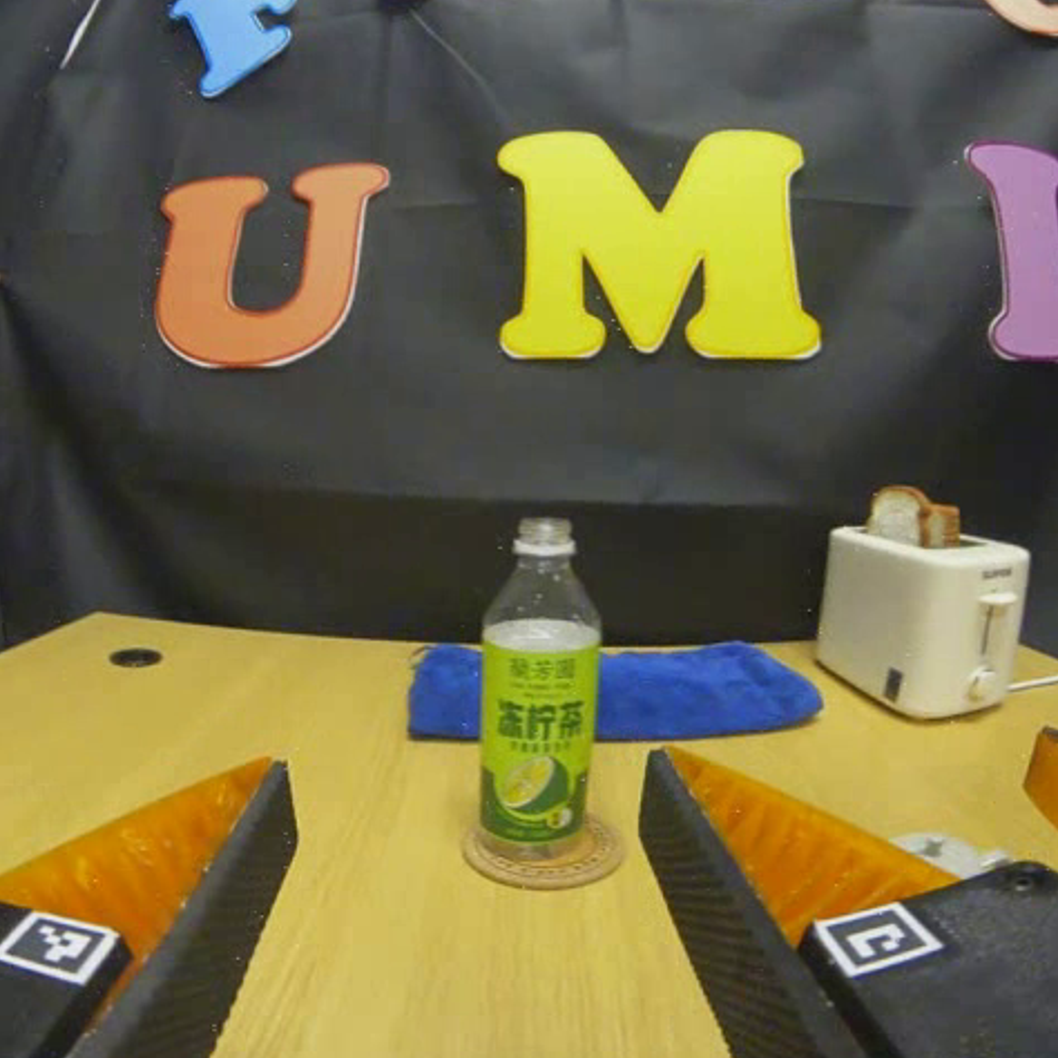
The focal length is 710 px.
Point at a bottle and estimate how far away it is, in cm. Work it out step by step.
Position in the image: (543, 621)
Opposite edges: (483, 687), (597, 690)
Span in the image = √((597 − 483)² + (690 − 687)²) = 114 px
Real span ≈ 5.3 cm
Distance = focal length × real span ÷ span in the image = 710 × 5.3 ÷ 114 = 33.0 cm
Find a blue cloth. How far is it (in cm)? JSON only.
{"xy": [722, 688], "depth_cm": 52.7}
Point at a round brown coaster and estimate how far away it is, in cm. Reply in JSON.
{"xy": [594, 855], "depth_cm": 31.6}
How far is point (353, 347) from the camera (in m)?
0.74
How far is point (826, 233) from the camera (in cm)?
64.8
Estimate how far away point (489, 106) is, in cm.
72.0
